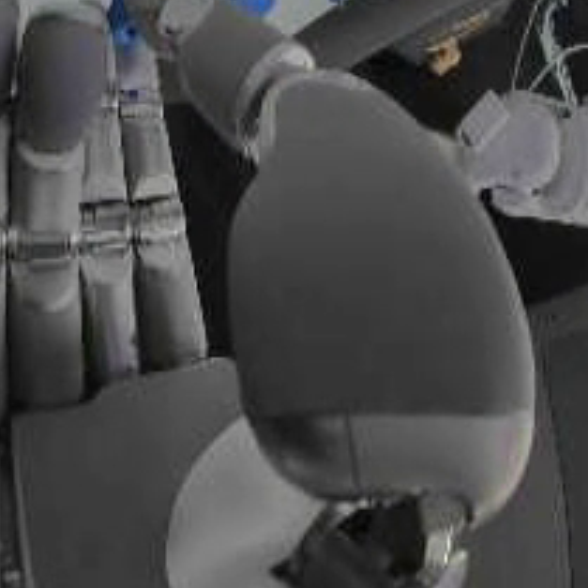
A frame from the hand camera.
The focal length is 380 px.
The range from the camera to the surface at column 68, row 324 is 0.081 m.
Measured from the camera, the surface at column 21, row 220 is 0.069 m away.
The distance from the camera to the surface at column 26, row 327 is 0.075 m.
